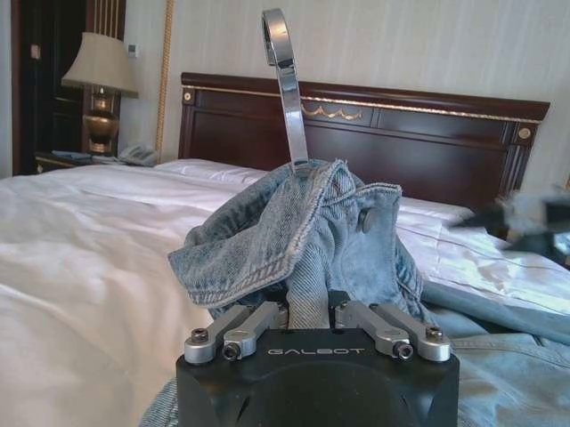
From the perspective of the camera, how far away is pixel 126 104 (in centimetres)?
242.5

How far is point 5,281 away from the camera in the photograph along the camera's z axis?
1.454 ft

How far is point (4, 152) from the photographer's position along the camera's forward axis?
9.287 ft

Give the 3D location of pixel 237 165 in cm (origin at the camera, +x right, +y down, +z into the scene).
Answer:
(-29.9, -32.5, 212.3)

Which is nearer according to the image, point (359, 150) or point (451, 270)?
point (451, 270)

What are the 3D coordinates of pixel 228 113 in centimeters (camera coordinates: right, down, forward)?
(-34.9, -63.7, 209.6)

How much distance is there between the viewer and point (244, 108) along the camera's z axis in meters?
2.058

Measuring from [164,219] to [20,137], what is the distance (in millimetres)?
2831

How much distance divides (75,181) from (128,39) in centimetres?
159.3

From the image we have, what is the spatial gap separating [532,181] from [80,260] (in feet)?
6.045

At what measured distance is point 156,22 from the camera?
2.244 metres

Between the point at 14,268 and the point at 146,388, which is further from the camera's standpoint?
the point at 14,268

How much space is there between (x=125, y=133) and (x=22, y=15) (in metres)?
1.352

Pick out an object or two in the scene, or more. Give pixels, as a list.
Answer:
- clothes hanger (284, 80)

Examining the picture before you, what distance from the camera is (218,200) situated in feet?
3.424

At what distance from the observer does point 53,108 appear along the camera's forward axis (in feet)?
9.711

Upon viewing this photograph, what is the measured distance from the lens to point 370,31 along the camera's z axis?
1.789 m
